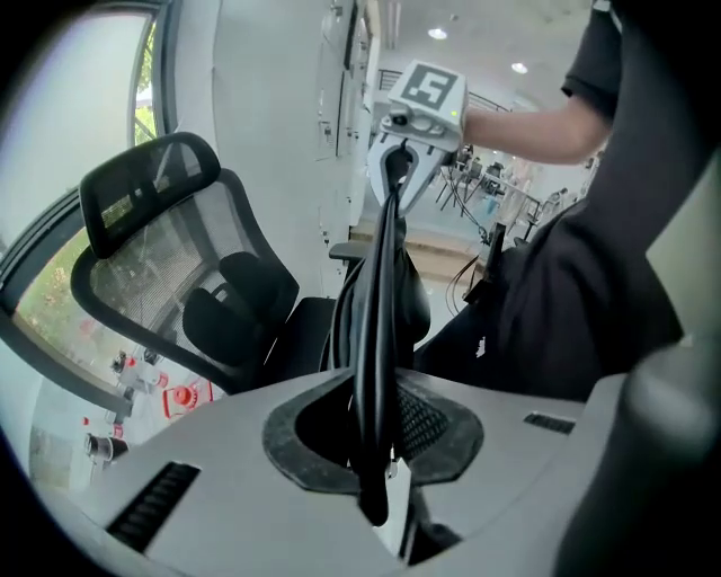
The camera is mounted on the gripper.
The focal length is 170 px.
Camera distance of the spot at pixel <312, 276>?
33.9 in
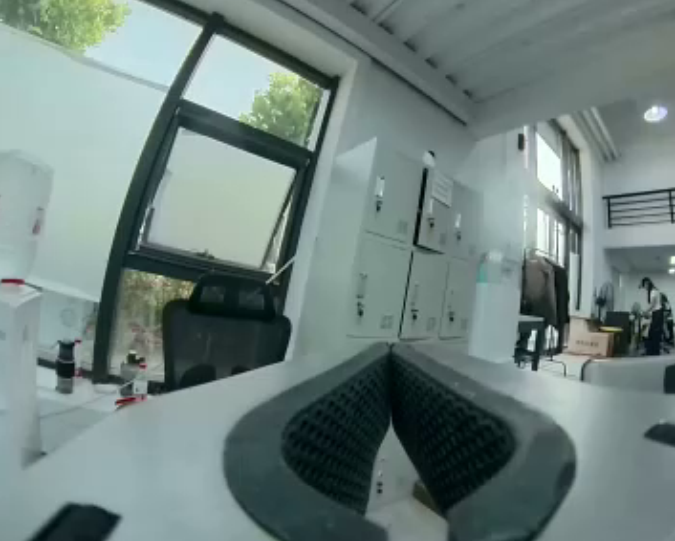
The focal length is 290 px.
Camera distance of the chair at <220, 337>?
45.6 in
